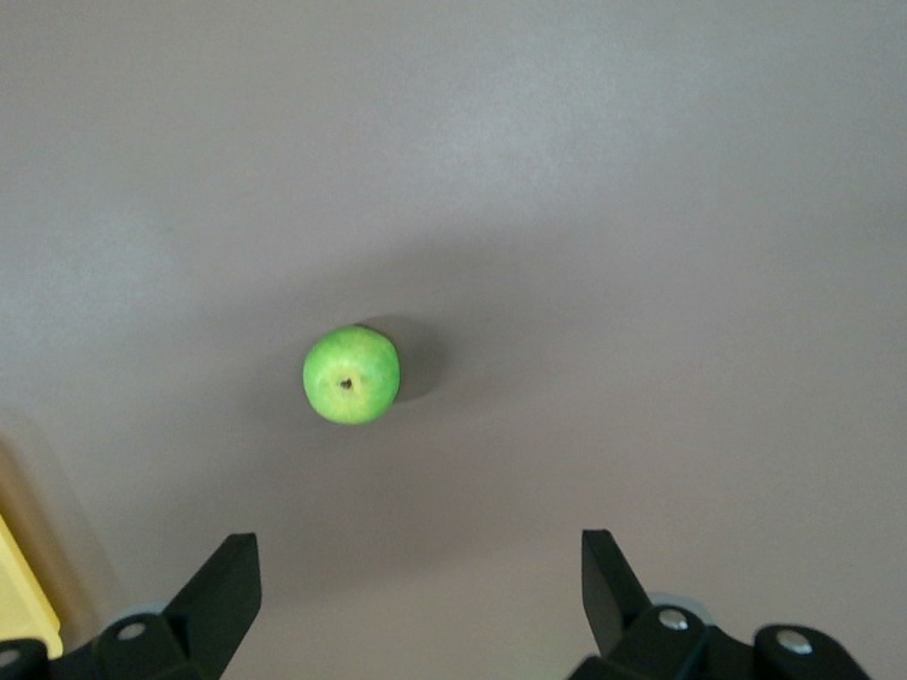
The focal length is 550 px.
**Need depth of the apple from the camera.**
Approximately 16.9 in.

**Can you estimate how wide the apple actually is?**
Approximately 3.0 in.

